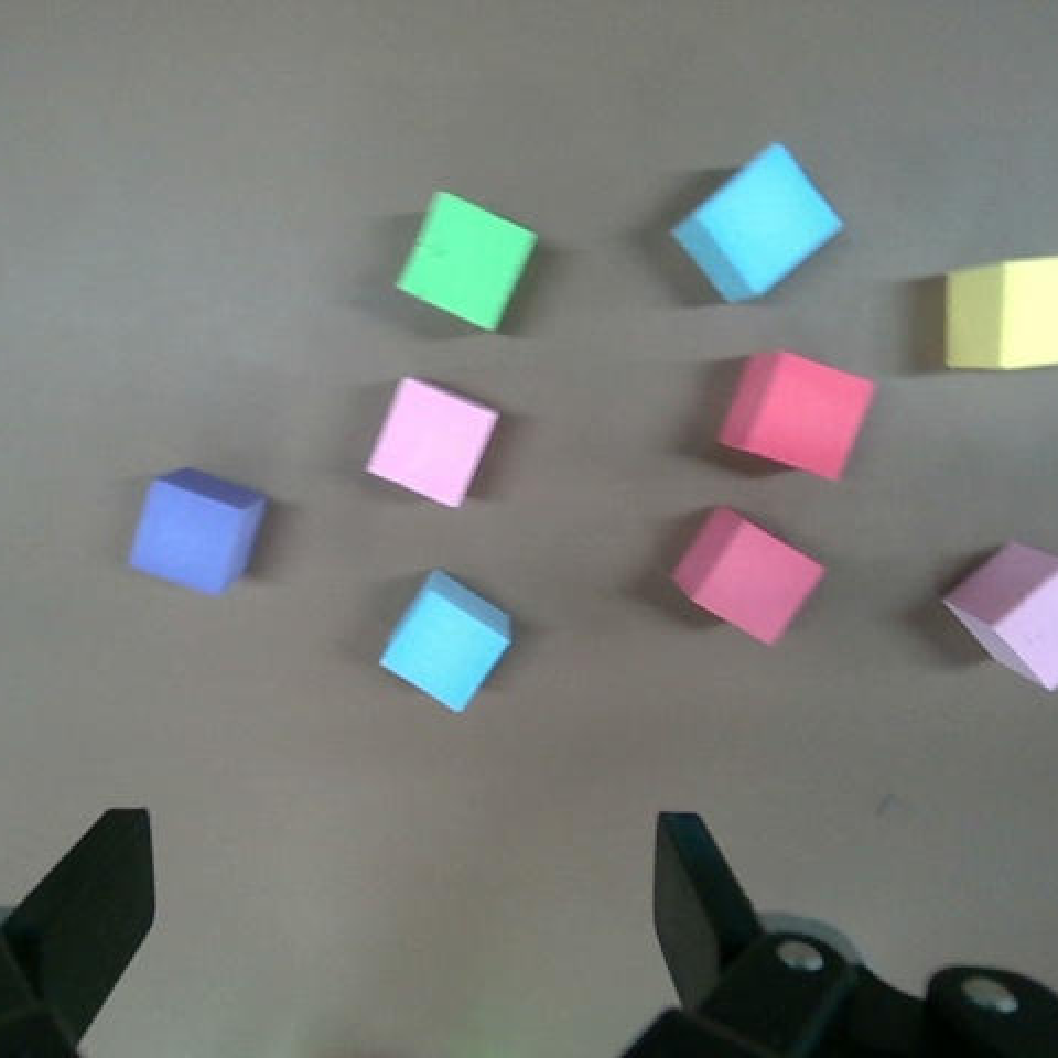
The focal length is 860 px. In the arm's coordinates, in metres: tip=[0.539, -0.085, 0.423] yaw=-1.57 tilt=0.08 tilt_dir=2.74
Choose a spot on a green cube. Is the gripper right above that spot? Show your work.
Green cube: pixel (468, 261)
Going straight down, the gripper lands at: (461, 527)
Offset right in the picture ≈ 0.010 m
Offset up in the picture ≈ 0.166 m
Picture right, in the arm's axes = (cos(yaw), sin(yaw)) = (cos(-1.57), sin(-1.57)) = (0.001, -1.000)
Picture up, in the arm's axes = (-sin(yaw), cos(yaw)) = (1.000, 0.001)
Move = offset right × picture right + offset up × picture up = 0.010 × (0.001, -1.000) + 0.166 × (1.000, 0.001) = (0.166, -0.010) m
New position = tip + move = (0.539, -0.085) + (0.166, -0.010) = (0.705, -0.095) m
Distance to move = √(0.166² + (-0.010)²) = 0.166 m
Lined up (within 0.02 m)? 0.166 ≥ 0.02, so no
